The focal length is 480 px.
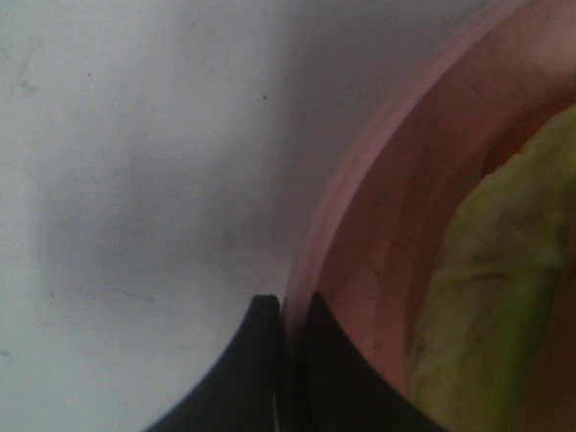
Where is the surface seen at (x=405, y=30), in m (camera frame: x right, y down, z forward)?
(0.036, -0.057, 0.148)

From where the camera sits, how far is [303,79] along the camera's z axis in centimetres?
14.5

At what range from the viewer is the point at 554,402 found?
11.7 cm

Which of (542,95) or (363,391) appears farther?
(542,95)

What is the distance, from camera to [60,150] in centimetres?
13.5

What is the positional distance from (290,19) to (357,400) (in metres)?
0.107

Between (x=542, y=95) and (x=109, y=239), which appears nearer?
(x=542, y=95)

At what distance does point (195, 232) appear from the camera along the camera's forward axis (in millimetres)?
151

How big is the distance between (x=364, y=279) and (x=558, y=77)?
0.232 ft

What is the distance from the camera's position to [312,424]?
0.264ft

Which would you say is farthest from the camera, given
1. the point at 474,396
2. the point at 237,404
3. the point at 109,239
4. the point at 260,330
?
the point at 109,239

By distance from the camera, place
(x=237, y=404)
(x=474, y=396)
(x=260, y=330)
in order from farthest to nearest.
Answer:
1. (x=474, y=396)
2. (x=260, y=330)
3. (x=237, y=404)

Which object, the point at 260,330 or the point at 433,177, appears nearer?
the point at 260,330

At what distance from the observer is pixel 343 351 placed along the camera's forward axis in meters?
0.089

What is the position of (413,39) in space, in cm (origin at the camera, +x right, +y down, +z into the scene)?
(3.8, -5.4, 14.9)

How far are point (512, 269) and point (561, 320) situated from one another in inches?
0.62

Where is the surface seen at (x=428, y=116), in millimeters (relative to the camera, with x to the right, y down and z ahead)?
(35, -25, 121)

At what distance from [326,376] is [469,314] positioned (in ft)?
0.196

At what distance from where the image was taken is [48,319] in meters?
0.148

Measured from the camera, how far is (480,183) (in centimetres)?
12.6

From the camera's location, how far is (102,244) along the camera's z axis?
5.72 inches

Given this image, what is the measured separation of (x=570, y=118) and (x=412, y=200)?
0.043 meters

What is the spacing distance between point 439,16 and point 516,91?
4.1cm
